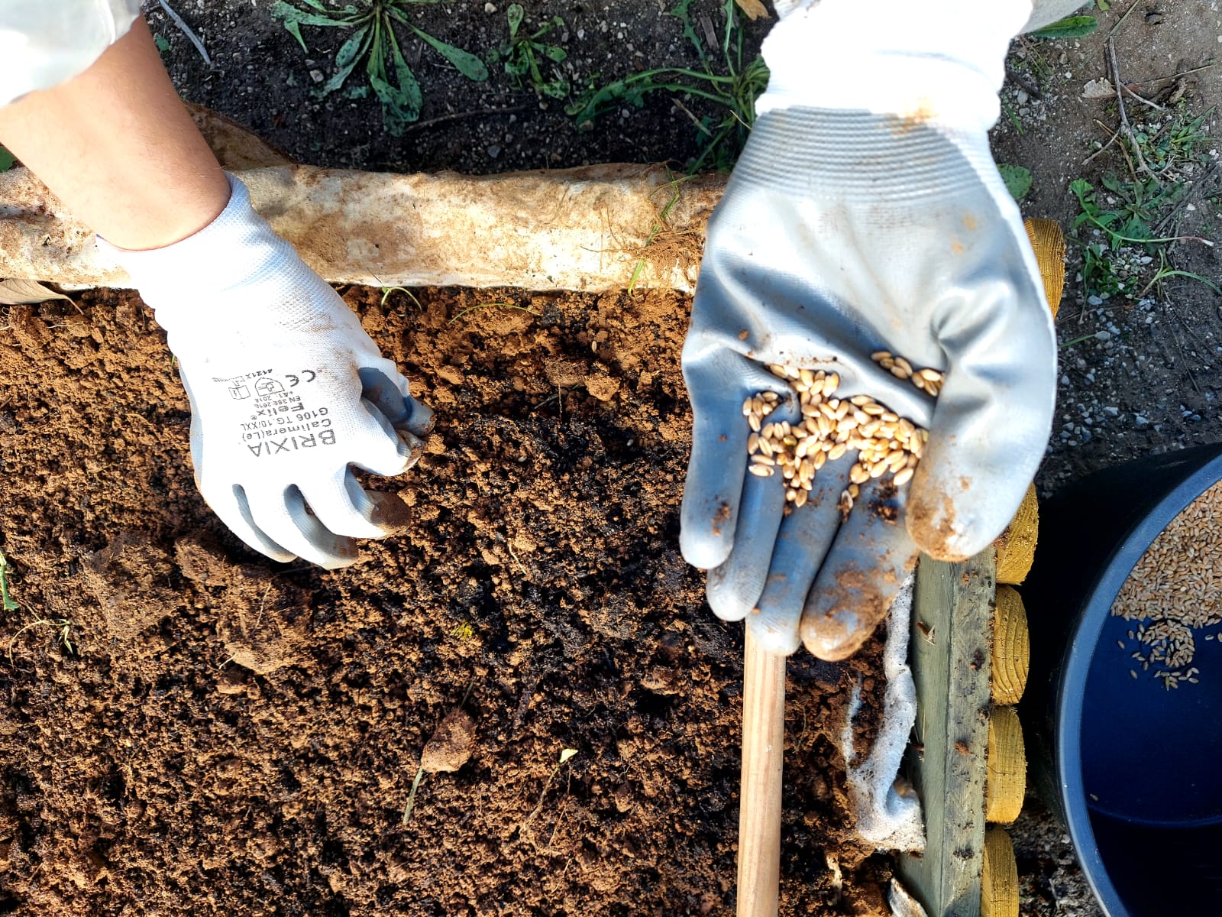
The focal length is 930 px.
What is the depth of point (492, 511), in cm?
49.1
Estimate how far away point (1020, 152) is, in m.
0.57
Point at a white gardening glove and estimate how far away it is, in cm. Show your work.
Location: (279, 389)
Edges: (202, 231), (356, 558)
Apparent span = √((356 - 202)² + (558 - 231)²) = 361 px
Physical span ≈ 16.7 cm
Distance = focal length × physical span / apparent span = 930 × 16.7 / 361 = 43.0 cm
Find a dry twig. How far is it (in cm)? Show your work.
Location: (1124, 114)
Edges: (1107, 40), (1156, 183)
Apparent span = √((1156 - 1107)² + (183 - 40)²) = 151 px
Physical span ≈ 9.3 cm
Distance = focal length × physical span / apparent span = 930 × 9.3 / 151 = 57.3 cm
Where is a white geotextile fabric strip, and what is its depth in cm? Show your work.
Location: (890, 745)
Edges: (880, 847), (910, 574)
Apparent span = √((910 - 880)² + (847 - 574)²) = 275 px
Physical span ≈ 13.9 cm
Distance = focal length × physical span / apparent span = 930 × 13.9 / 275 = 47.0 cm
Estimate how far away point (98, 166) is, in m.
0.38
